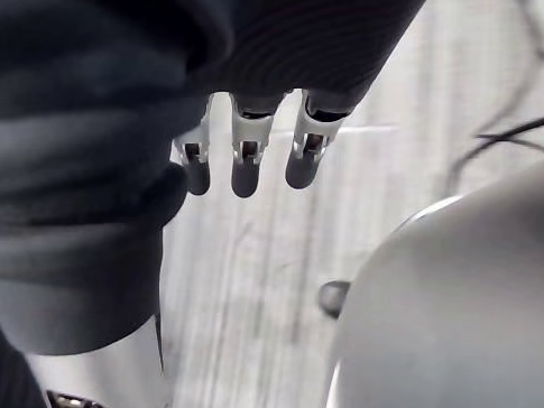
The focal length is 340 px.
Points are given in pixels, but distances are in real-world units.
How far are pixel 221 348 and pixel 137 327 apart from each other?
1.900 feet

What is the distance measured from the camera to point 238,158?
0.160 meters

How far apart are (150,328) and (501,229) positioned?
0.611 ft

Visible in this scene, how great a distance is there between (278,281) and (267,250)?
5.9cm

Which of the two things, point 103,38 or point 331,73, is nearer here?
point 103,38

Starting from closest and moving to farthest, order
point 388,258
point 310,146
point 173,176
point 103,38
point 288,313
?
1. point 103,38
2. point 173,176
3. point 310,146
4. point 388,258
5. point 288,313

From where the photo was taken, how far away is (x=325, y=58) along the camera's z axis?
7.1 centimetres

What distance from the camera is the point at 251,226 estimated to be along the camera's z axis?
2.028 feet

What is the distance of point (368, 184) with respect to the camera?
562mm

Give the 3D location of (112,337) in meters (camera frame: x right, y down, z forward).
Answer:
(-0.029, 0.024, 0.057)

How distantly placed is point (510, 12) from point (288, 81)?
624 mm

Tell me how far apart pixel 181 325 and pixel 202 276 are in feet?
0.345

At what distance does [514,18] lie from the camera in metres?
0.540

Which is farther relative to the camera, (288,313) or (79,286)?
(288,313)

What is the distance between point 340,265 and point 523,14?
0.437 metres

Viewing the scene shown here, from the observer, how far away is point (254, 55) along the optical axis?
0.066 metres

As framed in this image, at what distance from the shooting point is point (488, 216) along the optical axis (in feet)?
0.635

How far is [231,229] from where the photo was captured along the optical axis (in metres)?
0.632

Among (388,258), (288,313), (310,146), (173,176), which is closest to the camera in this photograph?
(173,176)

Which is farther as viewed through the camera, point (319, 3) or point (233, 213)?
point (233, 213)

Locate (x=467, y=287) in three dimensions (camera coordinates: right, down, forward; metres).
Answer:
(0.097, 0.042, 0.177)

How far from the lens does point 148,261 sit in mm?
59

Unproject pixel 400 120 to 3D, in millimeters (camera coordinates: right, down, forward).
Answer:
(197, -127, 566)
